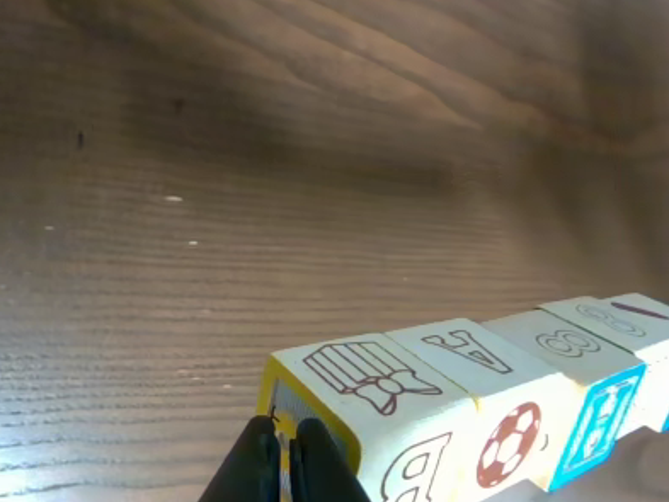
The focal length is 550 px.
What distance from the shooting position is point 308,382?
0.334 ft

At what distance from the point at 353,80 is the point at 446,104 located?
5.9 cm

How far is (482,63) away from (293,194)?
13.6cm

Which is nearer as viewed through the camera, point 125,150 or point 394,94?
point 125,150

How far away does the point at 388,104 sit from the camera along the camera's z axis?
0.260m

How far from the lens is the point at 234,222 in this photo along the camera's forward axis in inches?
8.53

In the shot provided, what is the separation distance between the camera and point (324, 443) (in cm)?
8.1

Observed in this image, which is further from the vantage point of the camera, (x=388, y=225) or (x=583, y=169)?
(x=583, y=169)

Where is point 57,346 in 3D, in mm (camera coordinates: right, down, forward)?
(-94, 32, 180)

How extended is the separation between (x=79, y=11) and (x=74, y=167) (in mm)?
53

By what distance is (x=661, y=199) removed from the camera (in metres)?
0.404

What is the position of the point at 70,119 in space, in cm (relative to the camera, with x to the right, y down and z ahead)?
(-9.0, -4.5, 18.0)

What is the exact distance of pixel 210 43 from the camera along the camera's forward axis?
208 millimetres

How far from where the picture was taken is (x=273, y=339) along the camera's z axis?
0.751ft

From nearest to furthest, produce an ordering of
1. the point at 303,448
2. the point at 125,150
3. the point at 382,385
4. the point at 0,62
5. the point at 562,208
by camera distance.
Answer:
the point at 303,448 → the point at 382,385 → the point at 0,62 → the point at 125,150 → the point at 562,208

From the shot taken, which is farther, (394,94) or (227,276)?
(394,94)

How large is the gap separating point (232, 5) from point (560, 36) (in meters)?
0.211

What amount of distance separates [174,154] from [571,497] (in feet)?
1.049

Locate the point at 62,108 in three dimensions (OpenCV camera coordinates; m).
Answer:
(-0.092, -0.048, 0.178)

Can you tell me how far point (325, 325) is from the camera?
0.244 m

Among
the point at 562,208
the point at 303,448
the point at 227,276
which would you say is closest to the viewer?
the point at 303,448

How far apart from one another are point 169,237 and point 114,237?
0.020 metres

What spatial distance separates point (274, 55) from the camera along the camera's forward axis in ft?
0.738
